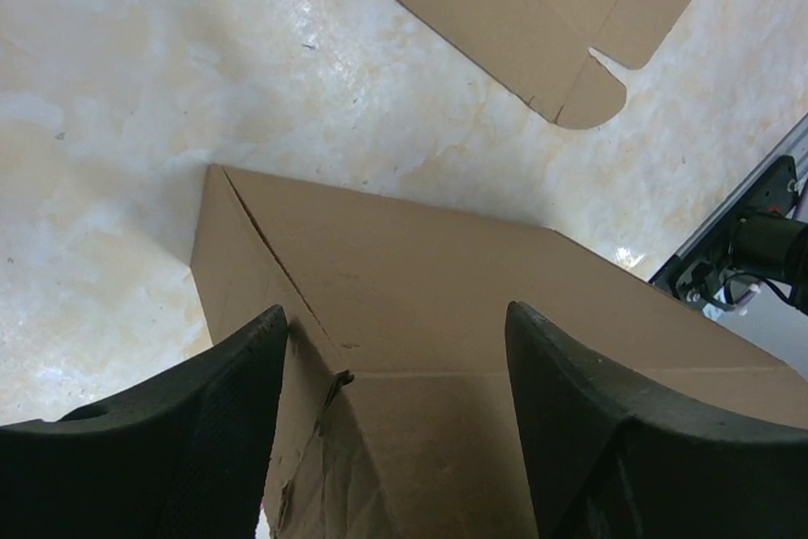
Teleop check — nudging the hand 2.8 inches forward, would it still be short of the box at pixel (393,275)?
No
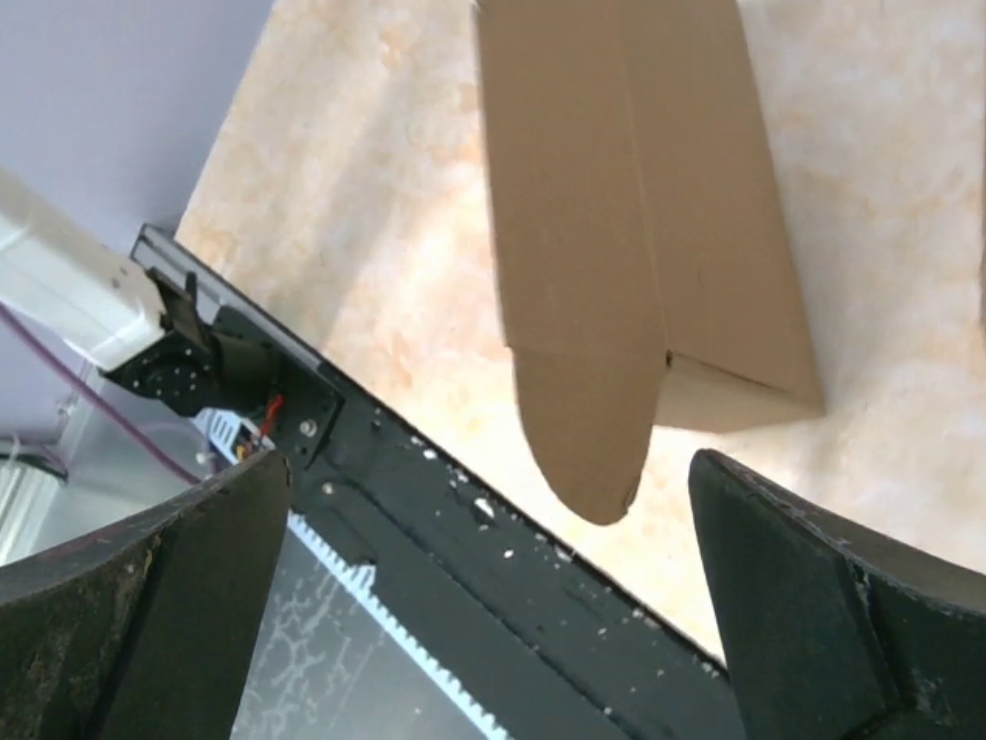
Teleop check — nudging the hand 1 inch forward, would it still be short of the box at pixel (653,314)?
Yes
